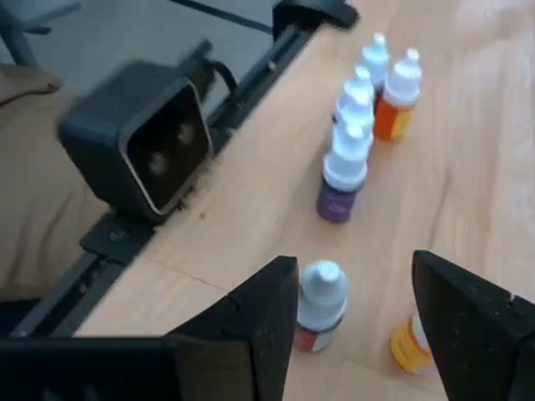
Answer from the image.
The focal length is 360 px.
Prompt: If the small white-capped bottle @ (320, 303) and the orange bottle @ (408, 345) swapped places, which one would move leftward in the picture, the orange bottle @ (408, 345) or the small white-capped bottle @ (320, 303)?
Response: the orange bottle

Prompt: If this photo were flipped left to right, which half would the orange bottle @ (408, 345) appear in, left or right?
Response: left

